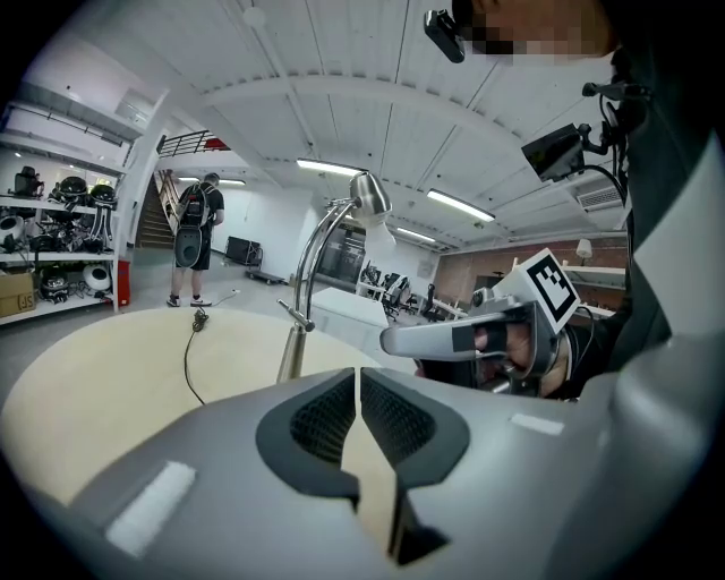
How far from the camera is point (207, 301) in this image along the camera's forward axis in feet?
6.865

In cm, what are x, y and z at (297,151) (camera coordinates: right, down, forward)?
(-115.5, -260.6, 265.3)

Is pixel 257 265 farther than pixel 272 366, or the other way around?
pixel 257 265

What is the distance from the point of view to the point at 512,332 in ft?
0.372

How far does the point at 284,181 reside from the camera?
4122mm

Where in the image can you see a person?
[204, 250]

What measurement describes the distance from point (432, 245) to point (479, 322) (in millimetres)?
5308

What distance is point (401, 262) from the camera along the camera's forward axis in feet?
16.017

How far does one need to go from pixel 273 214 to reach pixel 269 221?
0.232 metres

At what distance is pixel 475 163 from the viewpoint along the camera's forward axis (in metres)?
1.750

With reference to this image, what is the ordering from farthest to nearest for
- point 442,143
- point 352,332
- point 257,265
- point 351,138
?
point 257,265 → point 351,138 → point 442,143 → point 352,332

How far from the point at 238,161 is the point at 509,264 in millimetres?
6760

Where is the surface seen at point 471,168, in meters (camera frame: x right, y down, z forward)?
(1.611, -1.694, 1.866)

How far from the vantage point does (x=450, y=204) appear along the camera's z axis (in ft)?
8.061

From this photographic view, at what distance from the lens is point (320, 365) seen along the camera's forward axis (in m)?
0.512

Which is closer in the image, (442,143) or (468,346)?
(468,346)

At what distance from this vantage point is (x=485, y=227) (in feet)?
10.362

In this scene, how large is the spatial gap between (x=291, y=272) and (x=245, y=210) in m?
2.383
